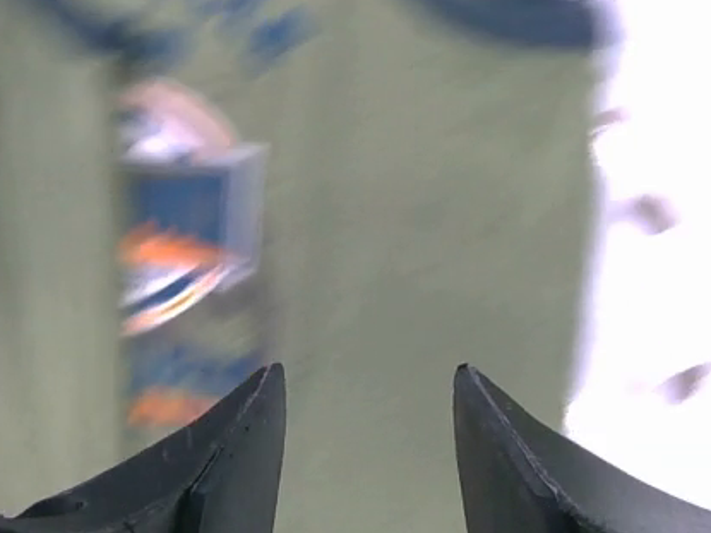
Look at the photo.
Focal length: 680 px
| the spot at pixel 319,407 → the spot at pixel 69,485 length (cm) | 17.5 |
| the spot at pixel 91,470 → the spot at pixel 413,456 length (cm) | 19.6 |
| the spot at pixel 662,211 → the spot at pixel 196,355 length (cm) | 23.1 |
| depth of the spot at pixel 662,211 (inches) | 10.3 |
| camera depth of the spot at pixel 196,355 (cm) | 34.9 |
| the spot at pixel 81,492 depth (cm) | 7.9 |
